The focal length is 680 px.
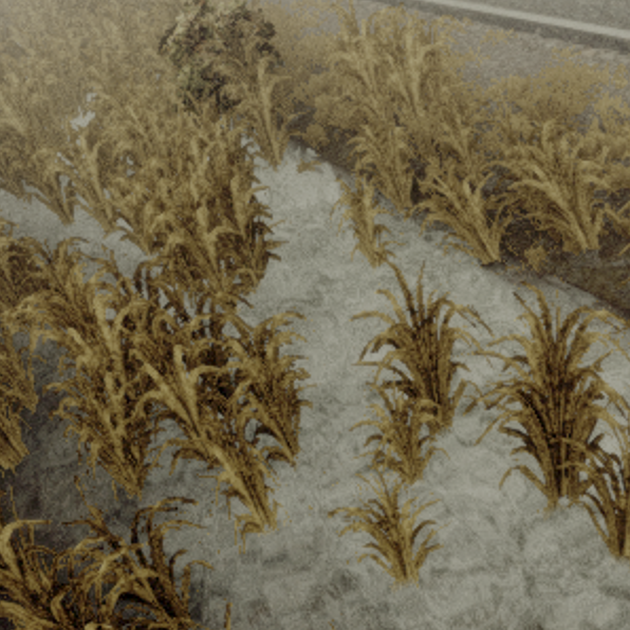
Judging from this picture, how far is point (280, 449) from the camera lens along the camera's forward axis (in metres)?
5.91

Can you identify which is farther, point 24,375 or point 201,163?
point 201,163

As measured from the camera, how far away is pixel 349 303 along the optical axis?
7.37m

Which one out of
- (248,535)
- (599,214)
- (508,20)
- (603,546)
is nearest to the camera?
(603,546)

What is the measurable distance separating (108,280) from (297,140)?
3432mm

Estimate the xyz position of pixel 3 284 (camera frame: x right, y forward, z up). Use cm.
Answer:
(-365, 768, 37)

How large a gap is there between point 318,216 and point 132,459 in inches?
149

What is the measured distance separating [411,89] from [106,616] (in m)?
6.13

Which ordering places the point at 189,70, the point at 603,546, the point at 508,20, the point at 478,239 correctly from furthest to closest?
the point at 508,20 > the point at 189,70 > the point at 478,239 > the point at 603,546

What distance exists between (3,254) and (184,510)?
3733 millimetres

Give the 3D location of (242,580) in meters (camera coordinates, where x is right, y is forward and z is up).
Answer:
(-0.58, 5.58, -1.94)

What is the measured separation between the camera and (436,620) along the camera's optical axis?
5.15 meters

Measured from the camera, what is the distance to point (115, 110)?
9127 mm

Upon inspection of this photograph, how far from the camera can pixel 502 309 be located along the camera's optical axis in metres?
6.85

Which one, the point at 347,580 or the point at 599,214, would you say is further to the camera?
the point at 599,214

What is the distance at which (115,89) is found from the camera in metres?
9.49

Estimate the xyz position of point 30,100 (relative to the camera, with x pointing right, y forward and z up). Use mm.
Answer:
(-4596, 10126, 3445)

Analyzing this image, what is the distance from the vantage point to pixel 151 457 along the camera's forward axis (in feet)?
21.4

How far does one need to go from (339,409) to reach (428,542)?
1403 millimetres

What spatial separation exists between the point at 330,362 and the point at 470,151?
2723mm

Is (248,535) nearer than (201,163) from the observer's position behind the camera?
Yes

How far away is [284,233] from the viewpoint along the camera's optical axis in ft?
27.8

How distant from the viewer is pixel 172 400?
5610 mm
